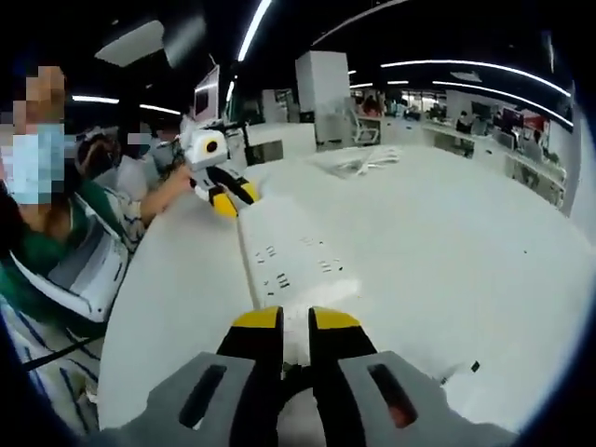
- Work out which of point (422, 141) and point (260, 232) is closer to the camera.
- Point (260, 232)
- Work out which of point (445, 185) and point (170, 328) is closer to the camera.
- Point (170, 328)
- Work out which of point (289, 330) and point (157, 223) is closer to the camera.
- Point (289, 330)
- Find the distance between point (298, 331) and the camera. A rough figure will do.
- About 148 millimeters
- Length of the straight line joining point (157, 223) and point (445, 185)? A rough figure will do.
- About 706 millimeters
